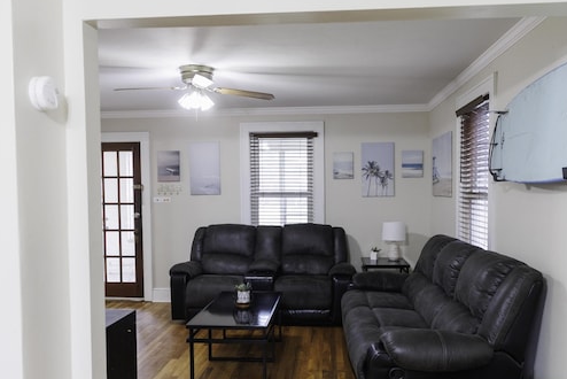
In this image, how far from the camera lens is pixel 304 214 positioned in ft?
17.8

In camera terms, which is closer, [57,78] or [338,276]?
[57,78]

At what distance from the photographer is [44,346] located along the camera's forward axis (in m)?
1.45

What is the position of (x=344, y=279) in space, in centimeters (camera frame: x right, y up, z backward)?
(62, -91, -444)

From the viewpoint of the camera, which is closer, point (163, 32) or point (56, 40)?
point (56, 40)

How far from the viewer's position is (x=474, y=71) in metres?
3.58

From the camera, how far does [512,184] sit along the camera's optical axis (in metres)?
2.87

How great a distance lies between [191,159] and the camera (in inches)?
218

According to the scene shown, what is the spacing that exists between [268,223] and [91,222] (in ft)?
12.9

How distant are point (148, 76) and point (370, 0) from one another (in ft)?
8.97

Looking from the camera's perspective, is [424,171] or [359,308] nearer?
[359,308]

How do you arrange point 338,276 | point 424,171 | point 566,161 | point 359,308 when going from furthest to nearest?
1. point 424,171
2. point 338,276
3. point 359,308
4. point 566,161

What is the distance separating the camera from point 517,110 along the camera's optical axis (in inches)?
103

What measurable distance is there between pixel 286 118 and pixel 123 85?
75.9 inches

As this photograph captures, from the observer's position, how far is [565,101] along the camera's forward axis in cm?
214

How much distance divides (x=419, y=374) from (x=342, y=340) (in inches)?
71.7

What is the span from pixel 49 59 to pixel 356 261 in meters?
4.37

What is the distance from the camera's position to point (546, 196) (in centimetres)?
245

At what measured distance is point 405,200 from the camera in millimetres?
5293

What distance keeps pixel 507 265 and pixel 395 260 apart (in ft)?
8.11

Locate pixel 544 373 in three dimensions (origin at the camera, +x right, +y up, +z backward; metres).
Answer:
(1.45, -1.02, -2.42)

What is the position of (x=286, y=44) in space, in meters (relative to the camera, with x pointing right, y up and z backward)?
(0.02, 0.97, -3.04)

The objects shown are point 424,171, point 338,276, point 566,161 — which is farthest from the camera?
point 424,171
